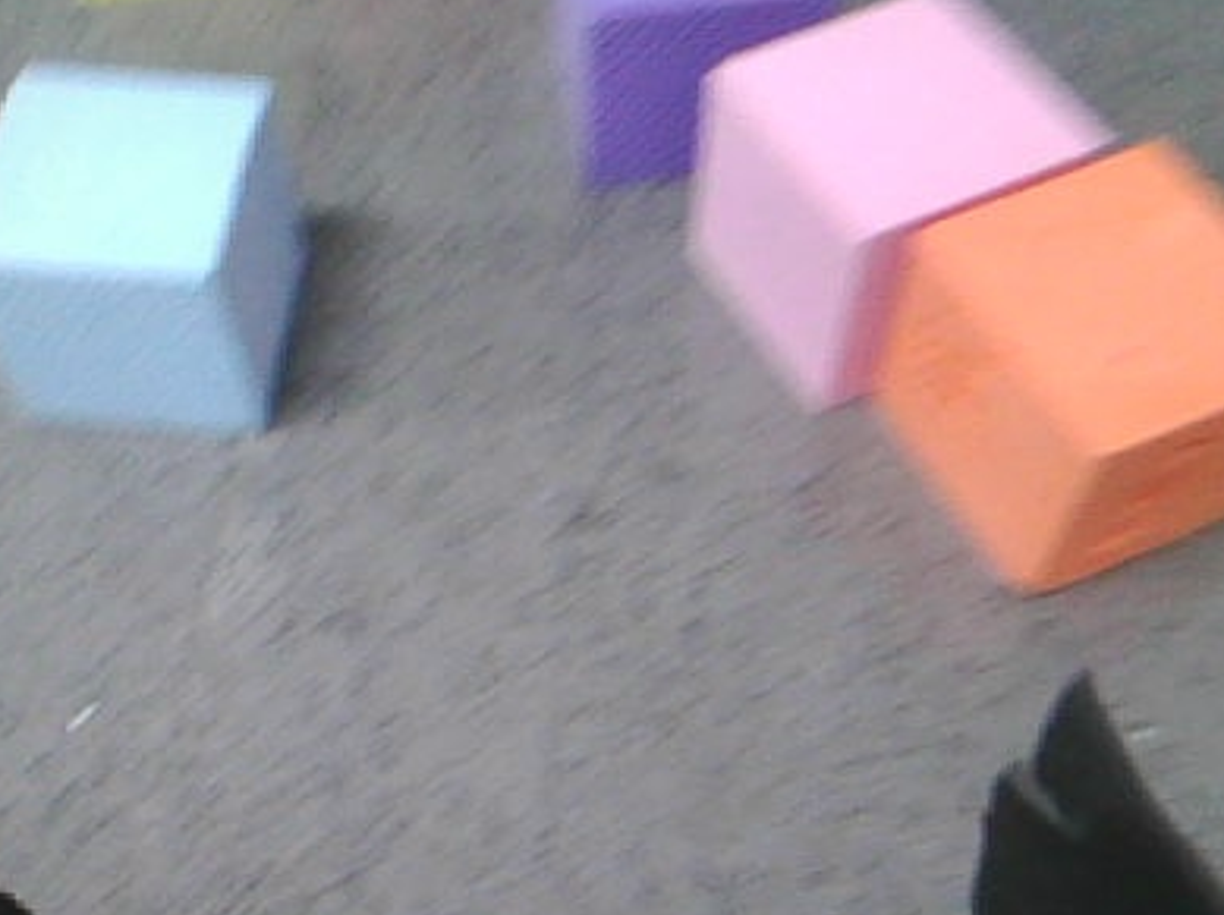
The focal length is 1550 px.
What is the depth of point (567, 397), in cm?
37.4
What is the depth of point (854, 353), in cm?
35.0
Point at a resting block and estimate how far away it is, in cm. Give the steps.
Pixel: (124, 256)
Opposite edges: (111, 421), (135, 73)
Span in the image = √((135 - 111)² + (421 - 73)²) = 349 px
Real span ≈ 8.1 cm
Distance from the camera = focal length · real span / span in the image = 1550 · 8.1 / 349 = 36.0 cm
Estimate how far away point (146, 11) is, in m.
0.460
